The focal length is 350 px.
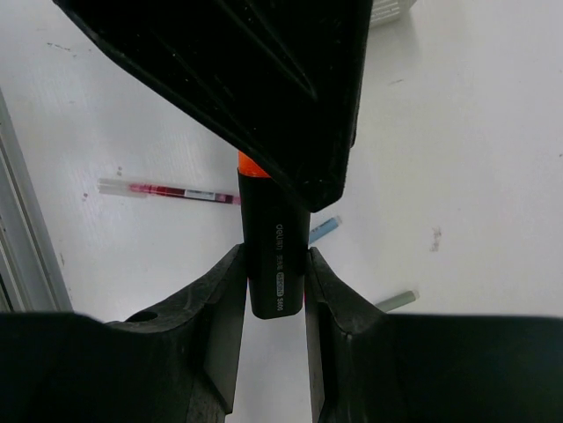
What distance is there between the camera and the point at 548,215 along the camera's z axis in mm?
391

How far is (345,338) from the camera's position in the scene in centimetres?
4.1

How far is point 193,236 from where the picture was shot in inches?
13.79

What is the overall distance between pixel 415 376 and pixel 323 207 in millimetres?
74

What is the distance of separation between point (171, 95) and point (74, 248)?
330 mm

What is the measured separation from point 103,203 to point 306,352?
260 mm

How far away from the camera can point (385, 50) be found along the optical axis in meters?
0.357

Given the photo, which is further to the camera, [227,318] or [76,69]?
[76,69]

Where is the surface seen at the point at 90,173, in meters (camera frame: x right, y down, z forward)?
(-0.195, -0.035, 0.335)

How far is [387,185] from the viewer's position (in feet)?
1.207

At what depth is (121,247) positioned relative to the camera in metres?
0.344

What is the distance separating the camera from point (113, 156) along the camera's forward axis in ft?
1.104

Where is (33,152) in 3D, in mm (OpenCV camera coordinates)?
(-246, -55, 329)

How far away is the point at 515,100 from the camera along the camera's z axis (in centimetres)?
37.6

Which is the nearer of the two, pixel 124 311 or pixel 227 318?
pixel 227 318

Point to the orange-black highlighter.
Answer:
(274, 264)

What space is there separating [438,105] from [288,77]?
0.339 meters
